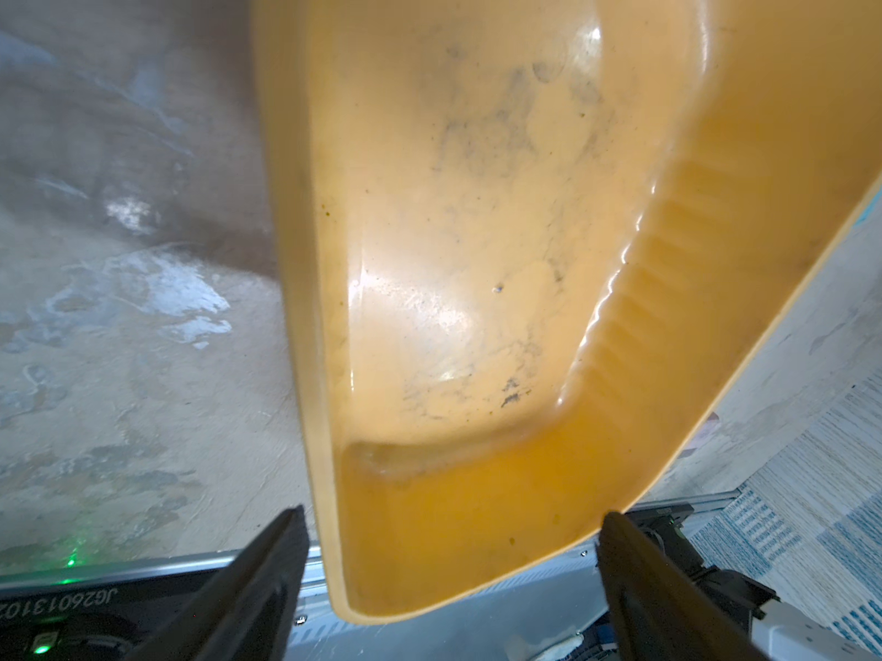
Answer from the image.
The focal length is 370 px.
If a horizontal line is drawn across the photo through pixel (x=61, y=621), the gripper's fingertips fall above it.
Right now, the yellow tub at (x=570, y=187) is 12 cm from the gripper tips.
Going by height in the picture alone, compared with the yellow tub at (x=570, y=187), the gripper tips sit lower.
